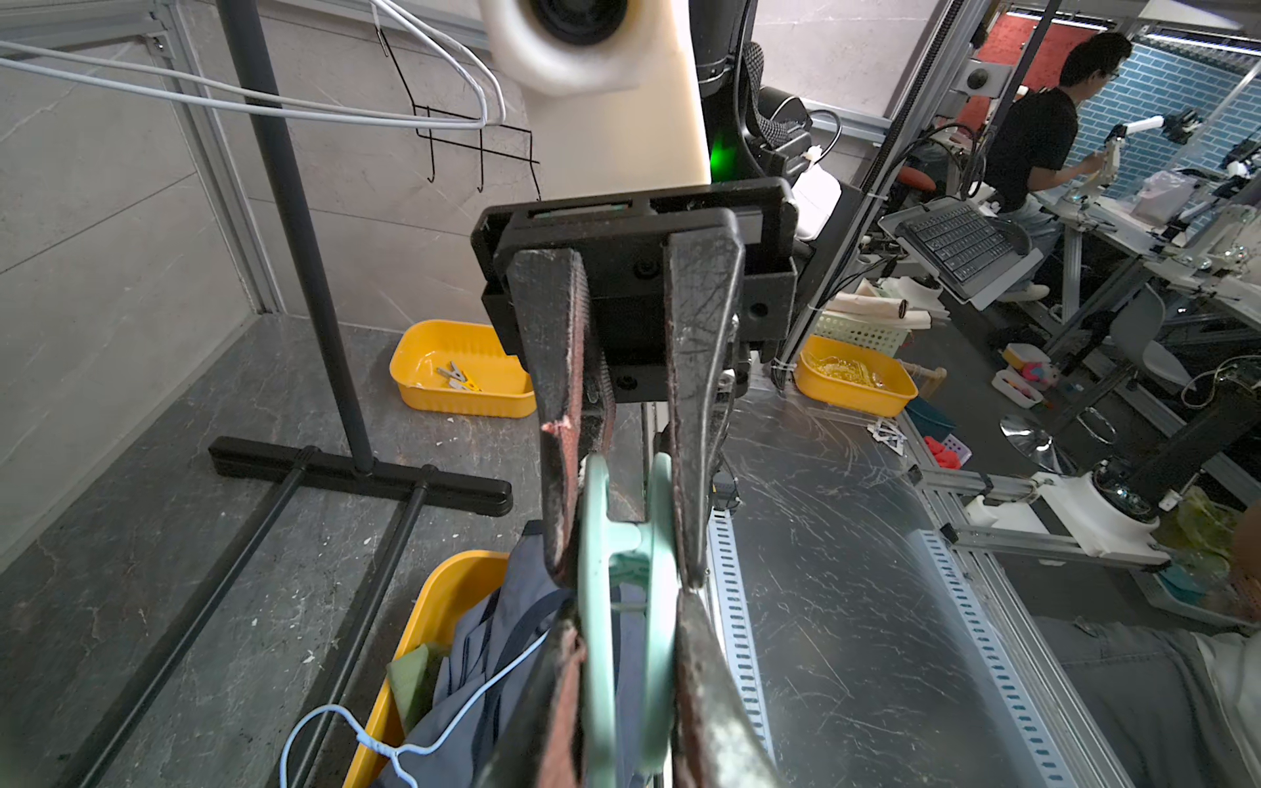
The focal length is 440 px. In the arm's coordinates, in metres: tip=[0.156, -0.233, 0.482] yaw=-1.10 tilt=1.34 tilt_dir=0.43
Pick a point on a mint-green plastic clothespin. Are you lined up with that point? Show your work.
Mint-green plastic clothespin: pixel (624, 551)
Spot straight below the gripper: (630, 626)
Gap right in the image ≈ -0.004 m
Gap up in the image ≈ 0.009 m
Image right, in the arm's axes = (cos(yaw), sin(yaw)) = (cos(-1.10), sin(-1.10)) = (0.454, -0.891)
Image up, in the arm's axes = (-sin(yaw), cos(yaw)) = (0.891, 0.454)
Move = gap right × image right + gap up × image up = -0.004 × (0.454, -0.891) + 0.009 × (0.891, 0.454) = (0.006, 0.008) m
Goal = tip + move = (0.156, -0.233) + (0.006, 0.008) = (0.162, -0.225) m
Distance to move = √(0.006² + 0.008²) = 0.010 m
Lined up (within 0.02 m)? 0.010 < 0.02, so yes
